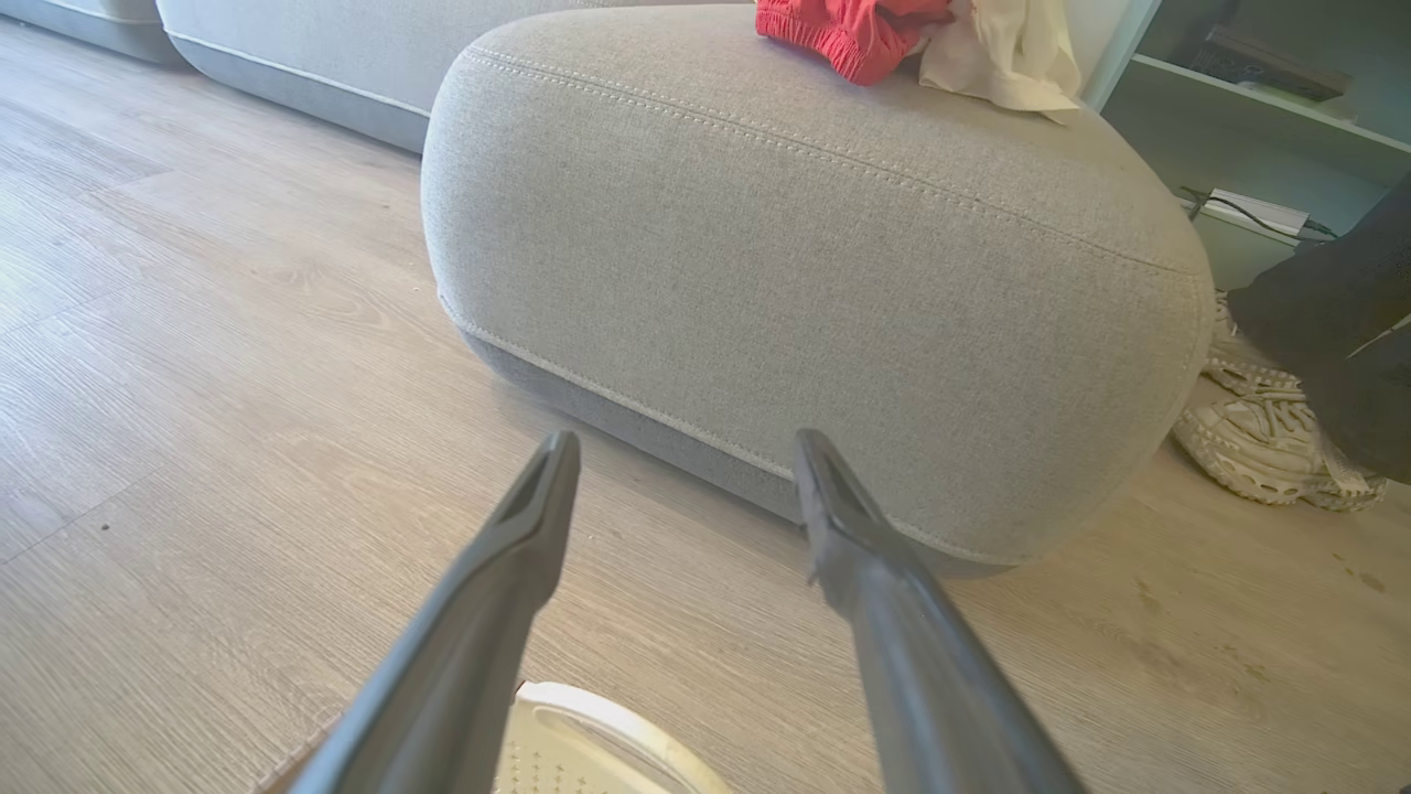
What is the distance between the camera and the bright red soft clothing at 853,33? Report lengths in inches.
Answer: Roughly 12.6 inches.
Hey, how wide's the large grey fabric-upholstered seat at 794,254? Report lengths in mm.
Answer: Around 315 millimeters across.
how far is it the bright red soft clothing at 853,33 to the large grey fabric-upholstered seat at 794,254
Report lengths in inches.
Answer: Straight line: 5.5 inches.
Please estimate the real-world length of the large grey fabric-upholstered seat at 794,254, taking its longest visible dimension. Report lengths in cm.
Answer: It comes to about 53.9 centimeters.
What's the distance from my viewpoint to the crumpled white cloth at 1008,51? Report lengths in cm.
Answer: 33.5 centimeters, roughly.
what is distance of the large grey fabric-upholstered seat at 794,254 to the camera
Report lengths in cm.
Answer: Approximately 32.2 centimeters.
